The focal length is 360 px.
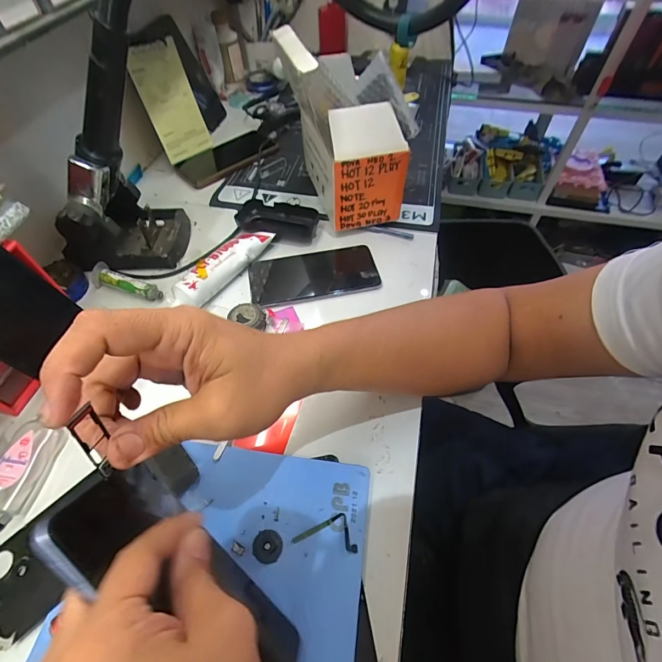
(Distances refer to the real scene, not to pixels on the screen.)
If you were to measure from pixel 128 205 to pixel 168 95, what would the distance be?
0.759 feet

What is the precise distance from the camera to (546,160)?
133.4 centimetres

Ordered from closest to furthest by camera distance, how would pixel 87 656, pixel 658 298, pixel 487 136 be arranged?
pixel 87 656 < pixel 658 298 < pixel 487 136

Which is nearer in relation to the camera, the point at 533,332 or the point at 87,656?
the point at 87,656

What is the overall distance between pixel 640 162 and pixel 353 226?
5.185 feet

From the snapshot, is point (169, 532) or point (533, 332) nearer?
point (169, 532)

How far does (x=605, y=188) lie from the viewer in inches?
50.19

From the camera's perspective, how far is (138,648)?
0.145m

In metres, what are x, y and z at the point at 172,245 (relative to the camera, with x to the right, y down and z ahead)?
(-0.204, -0.110, 0.467)

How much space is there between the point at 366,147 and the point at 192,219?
0.267 meters

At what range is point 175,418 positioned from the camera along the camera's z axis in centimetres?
19.6

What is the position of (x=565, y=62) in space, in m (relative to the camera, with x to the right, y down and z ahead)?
(0.753, -0.862, 1.165)

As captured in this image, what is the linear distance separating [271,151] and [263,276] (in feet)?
0.895

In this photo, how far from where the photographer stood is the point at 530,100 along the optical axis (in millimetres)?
1268

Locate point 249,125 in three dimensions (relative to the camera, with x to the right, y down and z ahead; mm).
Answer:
(-154, -387, 684)

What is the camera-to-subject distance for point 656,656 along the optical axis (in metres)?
0.201

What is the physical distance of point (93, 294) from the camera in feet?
1.471

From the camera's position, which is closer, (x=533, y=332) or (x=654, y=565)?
(x=654, y=565)

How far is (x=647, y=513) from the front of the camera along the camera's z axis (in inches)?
8.95

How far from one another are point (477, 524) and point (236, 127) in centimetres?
76.0

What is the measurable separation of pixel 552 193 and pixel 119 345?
1.457 meters

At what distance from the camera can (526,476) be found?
44.9 cm

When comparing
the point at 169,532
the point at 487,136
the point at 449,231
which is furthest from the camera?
the point at 487,136
